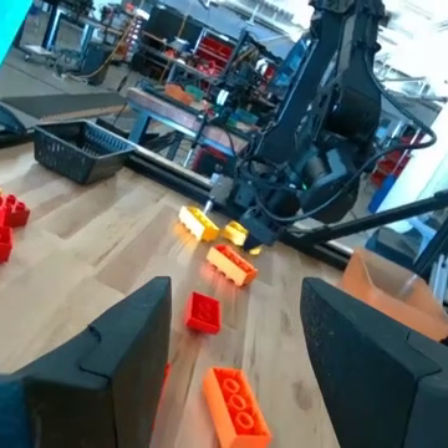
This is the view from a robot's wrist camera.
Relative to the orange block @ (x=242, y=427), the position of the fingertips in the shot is higher.
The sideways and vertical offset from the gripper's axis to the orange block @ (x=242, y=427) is 1 inch right and 7 inches down.
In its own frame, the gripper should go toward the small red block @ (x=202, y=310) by 1 inch left and 6 inches down.
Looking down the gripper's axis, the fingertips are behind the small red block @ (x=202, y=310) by 10 inches.
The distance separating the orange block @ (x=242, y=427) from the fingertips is 9 inches.
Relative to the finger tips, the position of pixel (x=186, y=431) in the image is lower.
